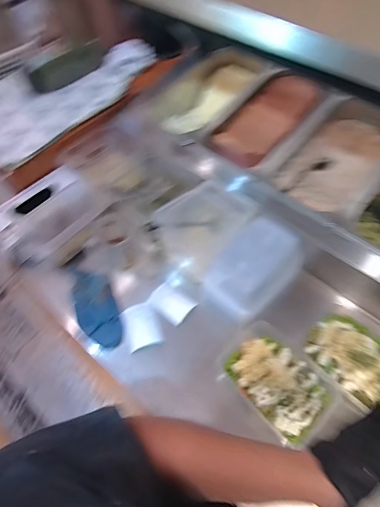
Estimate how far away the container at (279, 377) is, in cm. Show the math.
Endpoints: (234, 338), (323, 427)
Actual size ≈ 19.9 cm
Size in pixels = √((323 - 234)² + (427 - 338)²) = 126 px
Focal length ≈ 330 px
Depth = focal length · actual size / size in pixels = 330 · 19.9 / 126 = 52.1 cm
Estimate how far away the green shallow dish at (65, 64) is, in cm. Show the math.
Endpoints: (29, 80), (103, 47)
Actual size ≈ 20.7 cm
Size in pixels = √((103 - 29)² + (80 - 47)²) = 81 px
Depth = focal length · actual size / size in pixels = 330 · 20.7 / 81 = 84.3 cm
